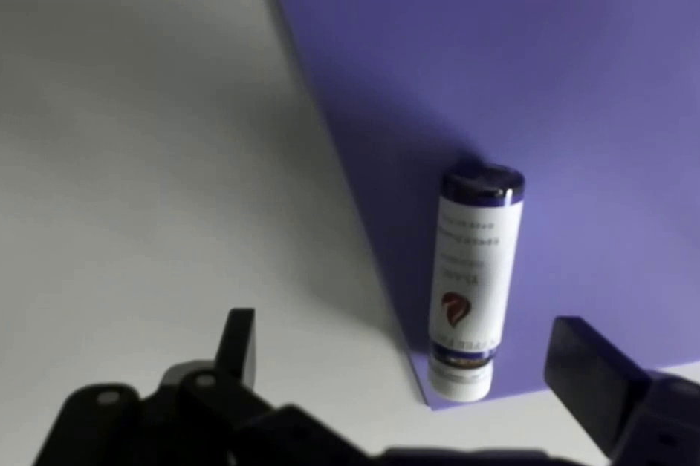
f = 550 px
### what depth is the purple sheet near (604, 149) at
Reply in plain English.
The depth is 16.4 cm.

### I'm about to grab the small white-labelled cylindrical vial near (474, 275). How wide is it? Reply in plain English.
I'd say 2.3 cm.

### Compute the depth of the small white-labelled cylindrical vial near (474, 275) in camera coordinates. Reply in plain English.
Approximately 16.4 cm.

### How far does the small white-labelled cylindrical vial near (474, 275) extend at its longest? Reply in plain English.
About 8.1 cm, I think.

